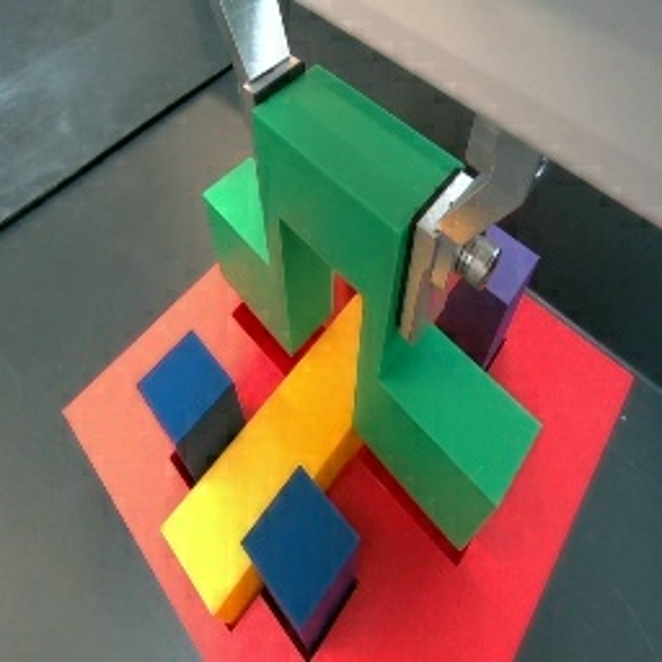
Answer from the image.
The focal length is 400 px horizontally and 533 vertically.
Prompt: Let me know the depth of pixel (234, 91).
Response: I'd say 453mm.

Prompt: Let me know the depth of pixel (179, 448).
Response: I'd say 163mm.

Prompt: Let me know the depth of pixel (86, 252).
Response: I'd say 354mm.

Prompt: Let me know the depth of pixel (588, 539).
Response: I'd say 241mm.

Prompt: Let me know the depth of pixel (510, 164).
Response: I'd say 88mm.

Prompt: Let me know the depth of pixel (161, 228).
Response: I'd say 364mm.

